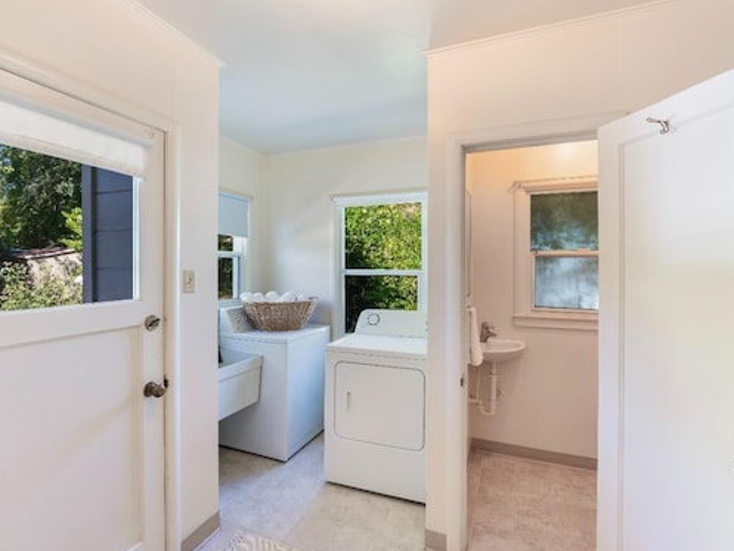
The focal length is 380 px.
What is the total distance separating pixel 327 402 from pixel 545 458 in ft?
5.39

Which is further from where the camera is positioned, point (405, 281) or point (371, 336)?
point (405, 281)

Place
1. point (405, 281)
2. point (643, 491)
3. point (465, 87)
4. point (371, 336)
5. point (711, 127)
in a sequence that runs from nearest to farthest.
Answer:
point (711, 127) < point (643, 491) < point (465, 87) < point (371, 336) < point (405, 281)

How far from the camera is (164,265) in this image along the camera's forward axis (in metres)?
1.68

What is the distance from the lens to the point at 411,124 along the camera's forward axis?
2833mm

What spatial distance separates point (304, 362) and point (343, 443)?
0.71 m

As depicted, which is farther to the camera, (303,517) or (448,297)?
(303,517)

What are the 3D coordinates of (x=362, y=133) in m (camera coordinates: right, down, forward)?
(-0.04, -1.15, 3.02)

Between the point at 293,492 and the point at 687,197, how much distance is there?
96.2 inches

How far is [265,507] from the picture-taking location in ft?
7.30

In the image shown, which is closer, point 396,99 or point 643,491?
point 643,491

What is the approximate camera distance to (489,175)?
2886mm

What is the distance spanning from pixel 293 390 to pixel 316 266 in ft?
3.83

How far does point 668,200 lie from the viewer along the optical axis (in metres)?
1.25

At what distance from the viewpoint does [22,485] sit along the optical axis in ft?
4.09

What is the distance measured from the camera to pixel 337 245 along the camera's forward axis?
137 inches

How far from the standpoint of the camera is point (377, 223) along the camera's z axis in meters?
3.40

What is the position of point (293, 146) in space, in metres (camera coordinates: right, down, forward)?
(-0.66, -1.15, 3.35)

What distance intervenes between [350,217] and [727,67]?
8.47ft

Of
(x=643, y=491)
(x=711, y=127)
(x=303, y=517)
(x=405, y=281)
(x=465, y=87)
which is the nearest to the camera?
(x=711, y=127)

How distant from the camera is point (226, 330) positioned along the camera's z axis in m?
2.95

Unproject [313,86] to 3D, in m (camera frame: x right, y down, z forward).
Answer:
(-0.31, -1.12, 2.20)

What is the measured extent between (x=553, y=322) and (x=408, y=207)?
1457 millimetres
